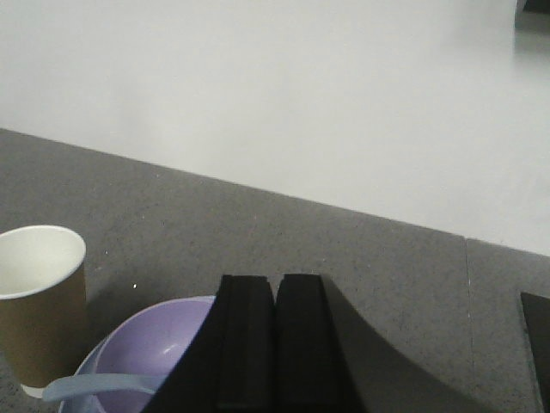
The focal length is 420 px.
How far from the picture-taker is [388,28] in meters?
0.549

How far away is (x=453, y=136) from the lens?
580 millimetres

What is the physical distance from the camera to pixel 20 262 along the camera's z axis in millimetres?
377

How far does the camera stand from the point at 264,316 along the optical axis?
91mm

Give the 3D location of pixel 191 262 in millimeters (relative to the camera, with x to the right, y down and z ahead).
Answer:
(-108, 90, 545)

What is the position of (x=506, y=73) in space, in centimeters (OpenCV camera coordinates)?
(28.3, -14.6, 52.6)

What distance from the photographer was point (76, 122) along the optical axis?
2.622 feet

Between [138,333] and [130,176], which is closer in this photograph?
[138,333]

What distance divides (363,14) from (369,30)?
0.021m

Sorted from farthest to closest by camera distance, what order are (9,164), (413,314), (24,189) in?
(9,164), (24,189), (413,314)

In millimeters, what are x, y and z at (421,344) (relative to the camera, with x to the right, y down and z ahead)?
(154, 161, 453)

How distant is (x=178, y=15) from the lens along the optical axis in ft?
2.095

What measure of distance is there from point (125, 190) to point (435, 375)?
51.5 cm

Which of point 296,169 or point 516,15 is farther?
point 296,169

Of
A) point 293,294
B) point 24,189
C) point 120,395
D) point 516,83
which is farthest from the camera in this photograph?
point 24,189

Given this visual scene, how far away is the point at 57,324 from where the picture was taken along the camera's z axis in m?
0.344

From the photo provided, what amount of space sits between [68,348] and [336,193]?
17.19 inches

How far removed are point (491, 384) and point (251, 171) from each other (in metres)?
0.449

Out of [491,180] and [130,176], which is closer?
[491,180]

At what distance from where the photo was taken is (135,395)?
13.91 inches

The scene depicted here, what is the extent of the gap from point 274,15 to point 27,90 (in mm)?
513

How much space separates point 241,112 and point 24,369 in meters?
0.447

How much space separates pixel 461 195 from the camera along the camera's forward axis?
613 mm
